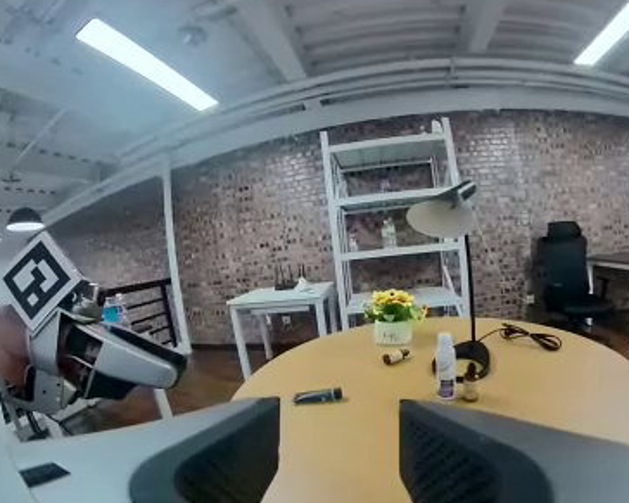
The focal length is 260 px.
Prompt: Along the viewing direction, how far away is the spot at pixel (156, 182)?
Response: Around 3.40 m

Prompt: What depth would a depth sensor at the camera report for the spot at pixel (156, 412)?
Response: Around 1.76 m

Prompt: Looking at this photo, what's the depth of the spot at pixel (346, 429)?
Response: Around 0.42 m

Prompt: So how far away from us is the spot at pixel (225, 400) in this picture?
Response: Around 1.93 m

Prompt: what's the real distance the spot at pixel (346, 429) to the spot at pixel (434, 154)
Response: Around 2.47 m

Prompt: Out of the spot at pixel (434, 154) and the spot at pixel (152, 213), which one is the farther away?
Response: The spot at pixel (152, 213)

